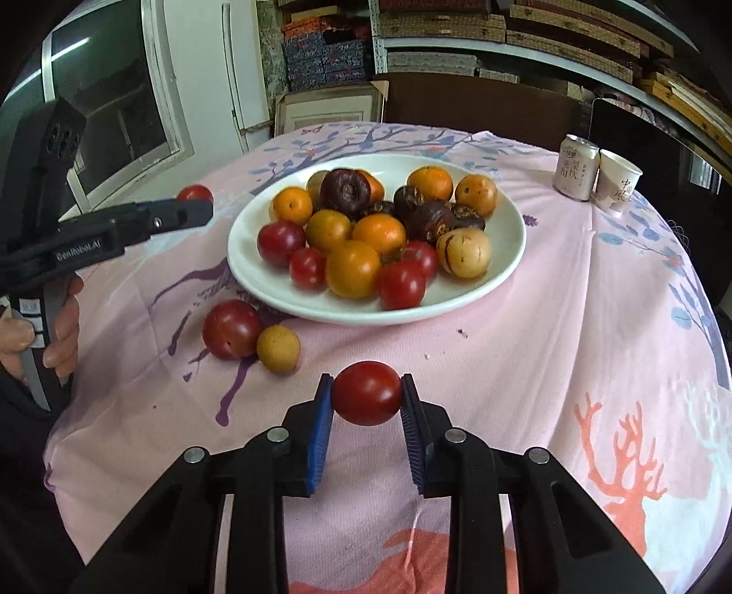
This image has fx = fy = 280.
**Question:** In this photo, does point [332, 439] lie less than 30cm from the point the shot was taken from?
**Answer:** Yes

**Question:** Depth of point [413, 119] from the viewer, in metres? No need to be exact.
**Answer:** The camera is 1.01m from point [413, 119].

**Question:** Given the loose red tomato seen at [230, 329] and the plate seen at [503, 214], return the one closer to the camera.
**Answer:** The loose red tomato is nearer the lens.

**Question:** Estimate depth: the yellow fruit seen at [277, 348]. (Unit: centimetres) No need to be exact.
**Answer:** It's about 15cm away.

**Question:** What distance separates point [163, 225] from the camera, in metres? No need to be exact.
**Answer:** The camera is 0.13m from point [163, 225].

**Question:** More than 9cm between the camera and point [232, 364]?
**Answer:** Yes

